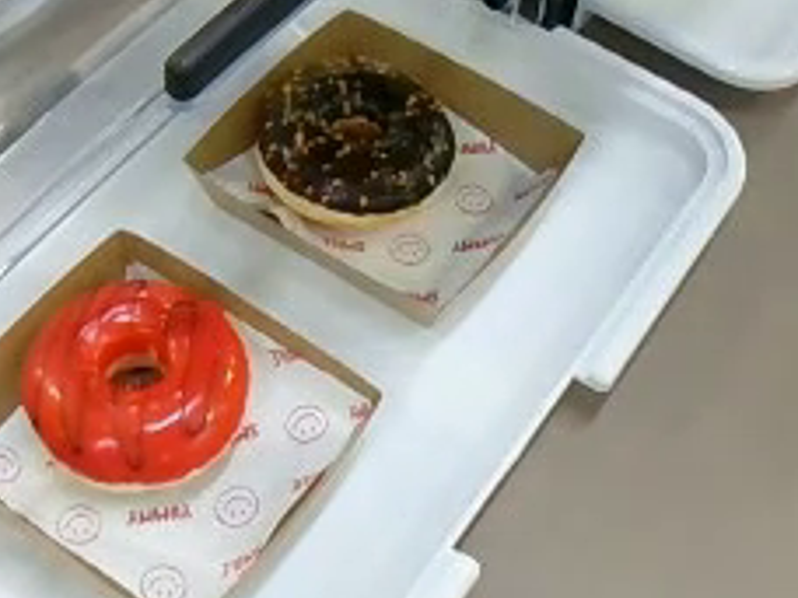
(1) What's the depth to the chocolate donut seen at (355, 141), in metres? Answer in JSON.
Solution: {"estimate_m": 0.576}
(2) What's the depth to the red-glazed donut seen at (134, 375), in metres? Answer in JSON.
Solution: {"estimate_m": 0.497}
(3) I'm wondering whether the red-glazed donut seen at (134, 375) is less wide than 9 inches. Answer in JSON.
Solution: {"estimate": true}
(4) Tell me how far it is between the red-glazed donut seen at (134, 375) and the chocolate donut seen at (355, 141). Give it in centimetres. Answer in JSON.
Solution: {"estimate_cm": 15.6}
